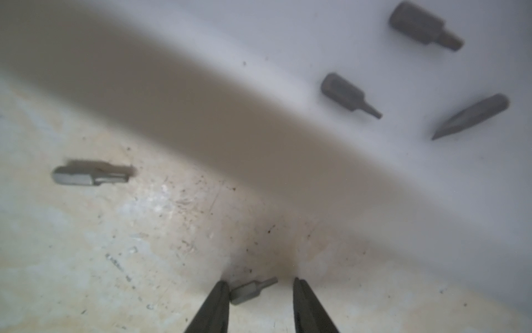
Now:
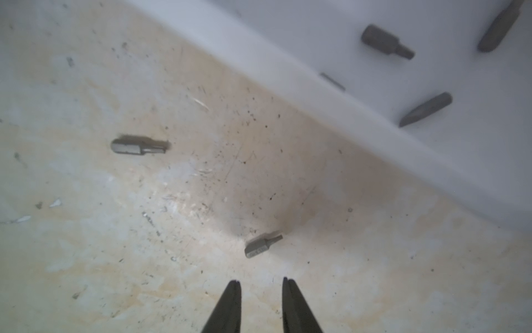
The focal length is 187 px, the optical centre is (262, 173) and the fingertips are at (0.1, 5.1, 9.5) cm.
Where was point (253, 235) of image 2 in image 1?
[248, 275]
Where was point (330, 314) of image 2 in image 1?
out of view
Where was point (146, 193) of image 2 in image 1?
[108, 231]
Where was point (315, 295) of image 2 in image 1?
out of view
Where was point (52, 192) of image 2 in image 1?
out of view
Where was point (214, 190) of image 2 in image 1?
[196, 224]
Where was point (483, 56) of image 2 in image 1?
out of view
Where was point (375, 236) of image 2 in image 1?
[399, 270]
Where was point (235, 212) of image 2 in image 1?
[224, 249]
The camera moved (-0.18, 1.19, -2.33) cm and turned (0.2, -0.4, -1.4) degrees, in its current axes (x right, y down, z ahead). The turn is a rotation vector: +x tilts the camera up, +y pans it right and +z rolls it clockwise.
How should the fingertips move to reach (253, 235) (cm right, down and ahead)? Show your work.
In image 1: (248, 275)
Lens distortion: small
Corrected for the turn = (248, 275) rotated by (-0.2, 0.4, 1.4) degrees = (247, 275)
Shift in y = 275 - 235 = 40 px
Pixels from centre = 275 - 173 = 102 px
Depth = (focal length · move down - pixels from centre · move ahead) / shift = (187 · 1.19 - 102 · (-2.33)) / 40 = (222.53 - (-237.66)) / 40 = 460.19 / 40 = 11.5 cm
Right of the camera ≈ -0.6 cm
Down from the camera ≈ 3.5 cm
Offset = (right, down, depth) - fingertips = (-0.6, 3.5, 11.5) - (0.1, 5.1, 9.5) = (-0.7, -1.6, 2.0) cm
Would the fingertips close on that exact spot? no
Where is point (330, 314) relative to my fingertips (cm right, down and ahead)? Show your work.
In image 1: out of view, so can't triangulate
Estimated depth ≈ 14.0 cm
Right of the camera ≈ 5.1 cm
Down from the camera ≈ 9.8 cm
Offset = (right, down, depth) - fingertips = (5.1, 9.8, 14.0) - (0.1, 5.1, 9.5) = (5.0, 4.7, 4.5) cm
Would the fingertips close on that exact spot? no
